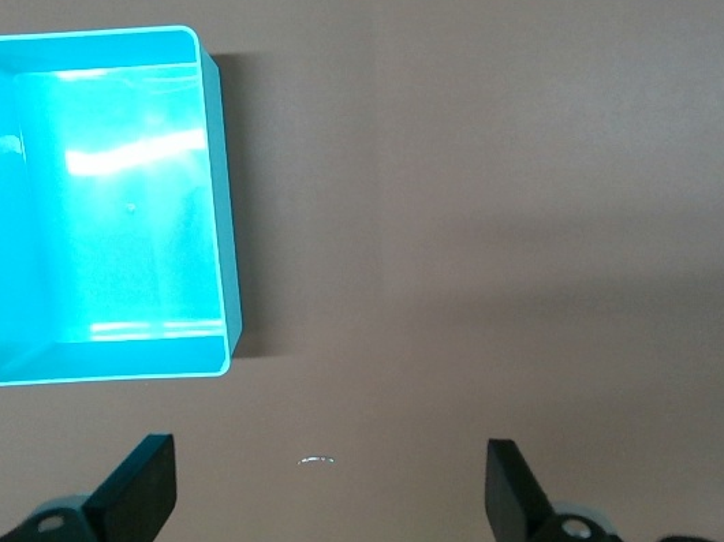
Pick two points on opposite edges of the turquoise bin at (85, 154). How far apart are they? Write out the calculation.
True size ≈ 32.3 cm
Opposite edges: (69, 33), (101, 380)
Apparent size = √((101 − 69)² + (380 − 33)²) = 348 px
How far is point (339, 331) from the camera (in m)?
0.611
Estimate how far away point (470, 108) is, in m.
0.567
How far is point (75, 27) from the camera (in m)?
0.550
